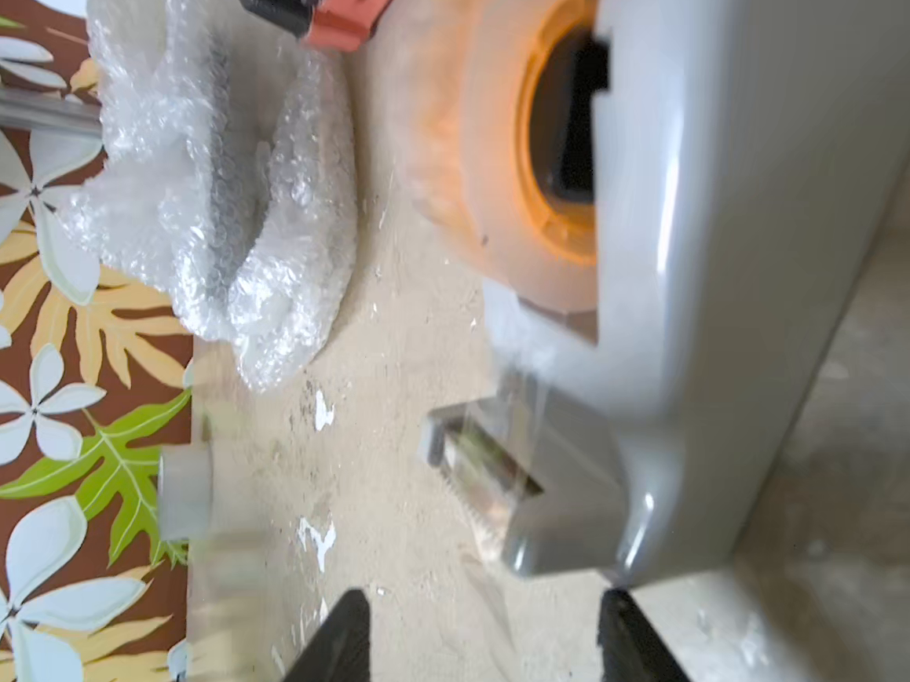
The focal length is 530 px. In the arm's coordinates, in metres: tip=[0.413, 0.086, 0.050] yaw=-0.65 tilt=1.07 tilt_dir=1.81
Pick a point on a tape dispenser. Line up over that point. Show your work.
Tape dispenser: pixel (747, 176)
Where the gripper would land: (629, 576)
Error right in the image ≈ 0.051 m
Error up in the image ≈ 0.062 m
Image right, in the arm's axes = (cos(yaw), sin(yaw)) = (cos(-0.65), sin(-0.65)) = (0.796, -0.605)
Image up, in the arm's axes = (-sin(yaw), cos(yaw)) = (0.605, 0.796)
Move = error right · image right + error up · image up = 0.051 · (0.796, -0.605) + 0.062 · (0.605, 0.796) = (0.078, 0.018) m
New position = tip + move = (0.413, 0.086) + (0.078, 0.018) = (0.491, 0.104) m
Distance to move = √(0.078² + 0.018²) = 0.080 m
Already lined up (within 0.02 m)? 0.080 ≥ 0.02, so no
